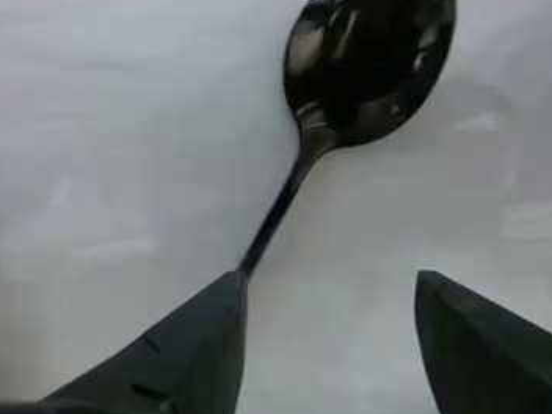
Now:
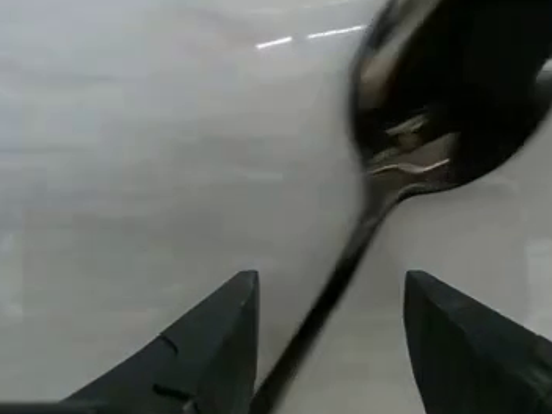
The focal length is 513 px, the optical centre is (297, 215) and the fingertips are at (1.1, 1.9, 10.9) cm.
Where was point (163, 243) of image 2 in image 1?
[155, 176]
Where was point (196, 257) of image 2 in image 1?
[178, 188]
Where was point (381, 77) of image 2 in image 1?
[306, 50]
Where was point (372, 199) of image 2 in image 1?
[304, 150]
